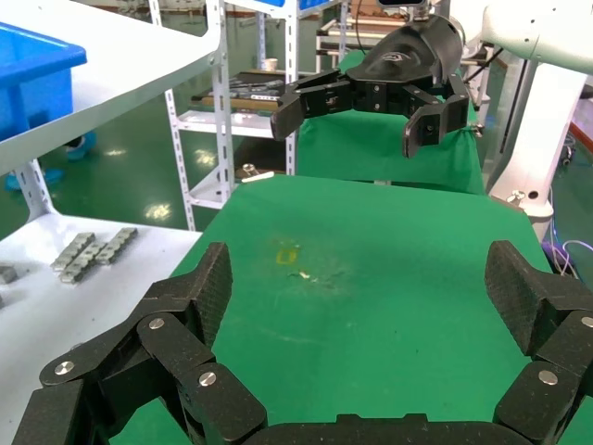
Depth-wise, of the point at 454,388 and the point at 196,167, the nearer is the point at 454,388.
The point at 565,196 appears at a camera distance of 2.62 meters.
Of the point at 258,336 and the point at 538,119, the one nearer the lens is the point at 258,336.
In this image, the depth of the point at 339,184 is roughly 0.87 meters.
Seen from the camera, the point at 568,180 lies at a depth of 2.81 meters.
